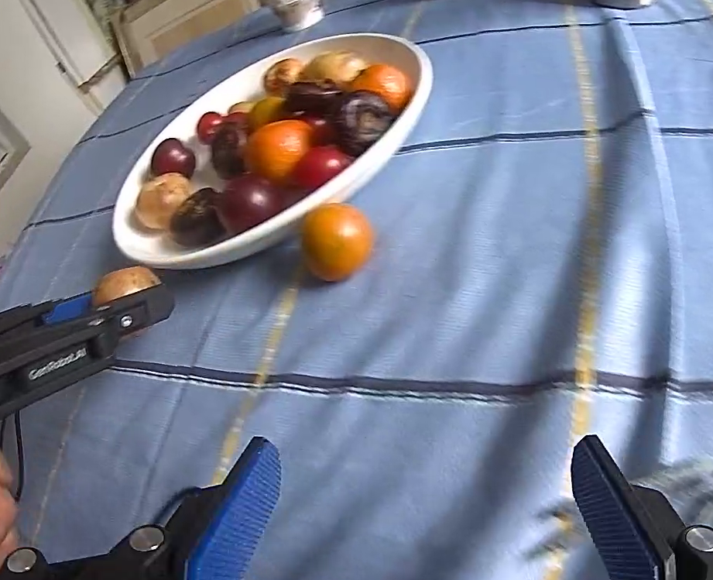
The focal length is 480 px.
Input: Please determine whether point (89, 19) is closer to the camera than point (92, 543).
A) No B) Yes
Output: A)
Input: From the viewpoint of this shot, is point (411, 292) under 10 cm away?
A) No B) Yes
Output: A)
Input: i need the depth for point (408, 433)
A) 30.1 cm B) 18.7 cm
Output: B)
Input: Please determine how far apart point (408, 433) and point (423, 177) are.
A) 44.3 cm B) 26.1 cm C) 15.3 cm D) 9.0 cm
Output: C)
